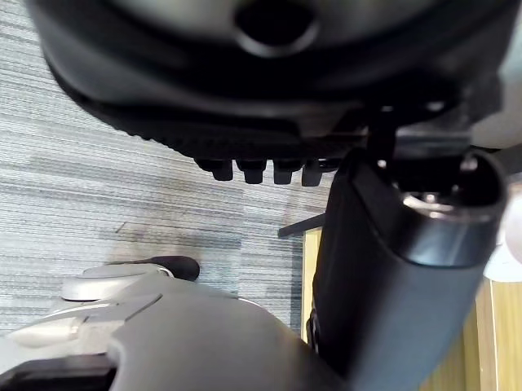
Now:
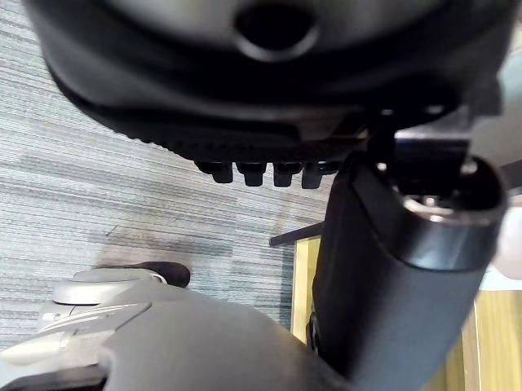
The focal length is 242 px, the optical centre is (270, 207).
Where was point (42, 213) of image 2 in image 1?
[53, 212]
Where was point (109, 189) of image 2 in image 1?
[116, 186]
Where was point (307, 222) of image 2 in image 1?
[316, 211]
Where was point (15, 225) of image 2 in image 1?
[29, 225]
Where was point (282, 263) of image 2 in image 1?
[292, 254]
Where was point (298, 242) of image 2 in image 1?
[306, 232]
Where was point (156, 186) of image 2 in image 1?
[162, 181]
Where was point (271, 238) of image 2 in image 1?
[279, 229]
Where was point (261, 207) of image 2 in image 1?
[268, 198]
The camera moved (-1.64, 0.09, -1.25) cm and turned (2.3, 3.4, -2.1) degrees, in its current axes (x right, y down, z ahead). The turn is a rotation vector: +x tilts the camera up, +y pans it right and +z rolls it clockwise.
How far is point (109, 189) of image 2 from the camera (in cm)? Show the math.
Match in image 1: (116, 186)
Lens distortion: small
Corrected for the turn = (116, 186) rotated by (-2.3, -3.4, 2.1) degrees = (96, 189)
Parallax in x = 96 − 109 = -13 px
Pixels from centre = 96 − 270 = -174 px
Depth = (focal length × move right − pixels from centre × move ahead) / parallax = (242 × (-1.64) − (-174) × (-1.25)) / (-13) = (-396.88 − 217.5) / (-13) = -614.38 / (-13) = 47.3 cm
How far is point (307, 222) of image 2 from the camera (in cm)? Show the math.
Match in image 1: (316, 211)
Lens distortion: small
Corrected for the turn = (316, 211) rotated by (-2.3, -3.4, 2.1) degrees = (301, 222)
Parallax in x = 301 − 307 = -6 px, too small to triangulate
Depth by eye ≈ 64.3 cm
